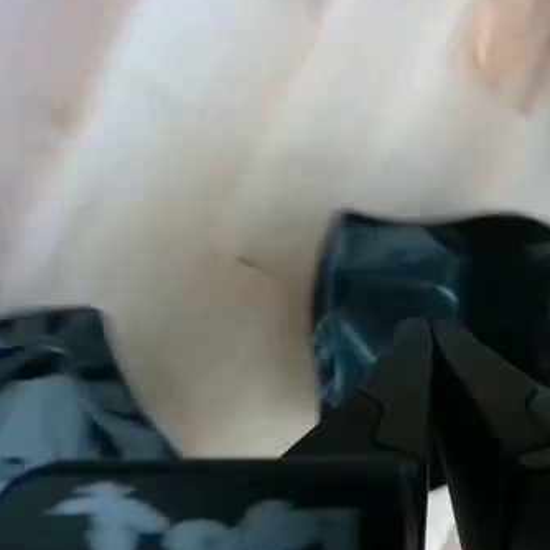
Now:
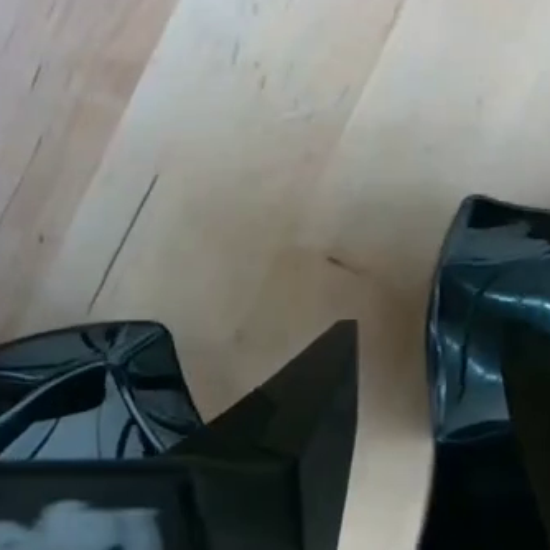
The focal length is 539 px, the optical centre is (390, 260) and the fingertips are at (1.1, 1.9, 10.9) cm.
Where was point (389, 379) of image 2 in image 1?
[290, 366]
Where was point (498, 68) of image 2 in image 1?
[380, 106]
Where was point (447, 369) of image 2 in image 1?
[343, 357]
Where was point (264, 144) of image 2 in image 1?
[185, 167]
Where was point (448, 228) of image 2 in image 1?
[323, 235]
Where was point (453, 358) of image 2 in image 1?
[349, 346]
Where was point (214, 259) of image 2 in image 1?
[143, 260]
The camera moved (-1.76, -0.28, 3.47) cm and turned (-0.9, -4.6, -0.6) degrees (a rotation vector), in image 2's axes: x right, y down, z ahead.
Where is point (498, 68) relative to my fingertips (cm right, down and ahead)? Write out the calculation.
In image 1: (380, 106)
Lens distortion: small
With the camera's turn undone = (380, 106) rotated by (0.9, 4.6, 0.6) degrees = (425, 97)
Disparity in x = 425 - 498 = -73 px
Pixels from centre = 425 - 390 = 35 px
Depth = (focal length × move right - pixels from centre × move ahead) / disparity = (539 × (-1.76) - 35 × 3.47) / (-73) = (-948.64 - 121.45) / (-73) = -1070.09 / (-73) = 14.7 cm
Right of the camera = (x - centre x) × depth / focal length = (498 - 390) × 14.7 / 539 = 2.9 cm
Down from the camera = (y - centre y) × depth / focal length = (68 - 260) × 14.7 / 539 = -5.2 cm
From the fingertips = (right, down, depth) - fingertips = (2.9, -5.2, 14.7) - (1.1, 1.9, 10.9) = (1.8, -7.1, 3.8) cm
Would the fingertips close on that exact spot? no
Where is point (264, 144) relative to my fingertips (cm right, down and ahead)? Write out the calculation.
In image 1: (185, 167)
Lens distortion: small
With the camera's turn undone = (185, 167) rotated by (0.9, 4.6, 0.6) degrees = (234, 159)
Disparity in x = 234 - 264 = -30 px
Pixels from centre = 234 - 390 = -156 px
Depth = (focal length × move right - pixels from centre × move ahead) / disparity = (539 × (-1.76) - (-156) × 3.47) / (-30) = (-948.64 - (-541.32)) / (-30) = -407.32 / (-30) = 13.6 cm
Right of the camera = (x - centre x) × depth / focal length = (264 - 390) × 13.6 / 539 = -3.2 cm
Down from the camera = (y - centre y) × depth / focal length = (144 - 260) × 13.6 / 539 = -2.9 cm
From the fingertips = (right, down, depth) - fingertips = (-3.2, -2.9, 13.6) - (1.1, 1.9, 10.9) = (-4.3, -4.8, 2.7) cm
Would the fingertips close on that exact spot? no
